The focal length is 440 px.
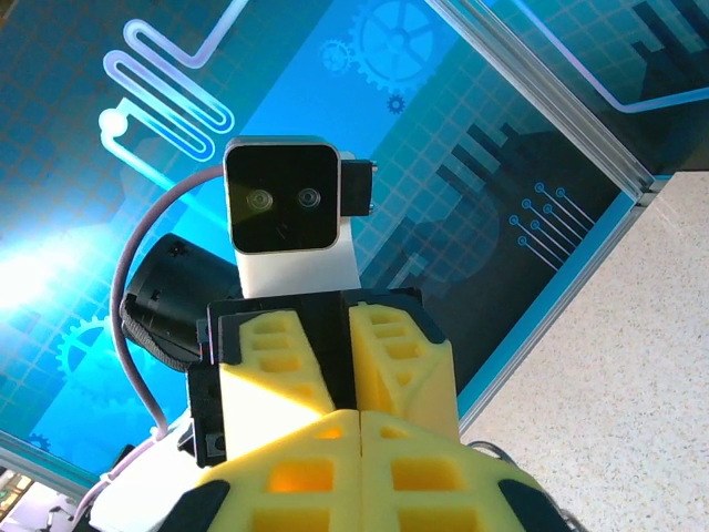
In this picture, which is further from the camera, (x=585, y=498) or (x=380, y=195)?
(x=380, y=195)

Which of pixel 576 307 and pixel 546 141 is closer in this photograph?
pixel 576 307

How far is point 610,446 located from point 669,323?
17.7 centimetres

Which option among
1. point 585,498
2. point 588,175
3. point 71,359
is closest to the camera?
point 585,498

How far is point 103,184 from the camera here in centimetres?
67.0

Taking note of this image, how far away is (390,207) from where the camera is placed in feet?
2.46

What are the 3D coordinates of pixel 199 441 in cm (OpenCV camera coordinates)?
(-6.0, 6.6, 16.7)

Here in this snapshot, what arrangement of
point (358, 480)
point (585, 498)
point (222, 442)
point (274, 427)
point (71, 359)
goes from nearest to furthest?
point (358, 480) < point (274, 427) < point (222, 442) < point (585, 498) < point (71, 359)

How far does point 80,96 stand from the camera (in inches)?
25.13

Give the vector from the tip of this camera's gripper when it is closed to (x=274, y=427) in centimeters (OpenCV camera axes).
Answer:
(-2.1, 0.3, 1.1)

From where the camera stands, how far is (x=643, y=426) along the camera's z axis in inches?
19.84

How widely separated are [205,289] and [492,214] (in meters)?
0.64

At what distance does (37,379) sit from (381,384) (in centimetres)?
82.8

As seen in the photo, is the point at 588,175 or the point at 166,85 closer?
the point at 166,85

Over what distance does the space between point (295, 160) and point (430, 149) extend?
61.8 cm

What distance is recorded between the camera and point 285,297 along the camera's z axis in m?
0.17

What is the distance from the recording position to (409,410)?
3.92 inches

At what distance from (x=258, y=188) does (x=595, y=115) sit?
75.0cm

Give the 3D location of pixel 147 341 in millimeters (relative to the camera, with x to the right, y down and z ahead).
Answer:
(-117, 40, 243)

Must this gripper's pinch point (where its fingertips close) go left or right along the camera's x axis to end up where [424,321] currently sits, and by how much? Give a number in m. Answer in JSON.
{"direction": "right", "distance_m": 0.021}

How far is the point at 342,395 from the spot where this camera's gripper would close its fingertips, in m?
0.08

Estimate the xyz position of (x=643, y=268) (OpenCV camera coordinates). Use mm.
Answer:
(429, -3, 642)

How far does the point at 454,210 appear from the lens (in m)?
0.77

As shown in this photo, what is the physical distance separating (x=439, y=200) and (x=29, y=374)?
2.468ft

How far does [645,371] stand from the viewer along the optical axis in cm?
54.2

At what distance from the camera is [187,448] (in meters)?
0.30

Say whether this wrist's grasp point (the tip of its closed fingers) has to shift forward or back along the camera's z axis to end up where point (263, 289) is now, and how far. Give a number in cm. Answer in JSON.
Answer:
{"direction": "forward", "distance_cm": 9.1}
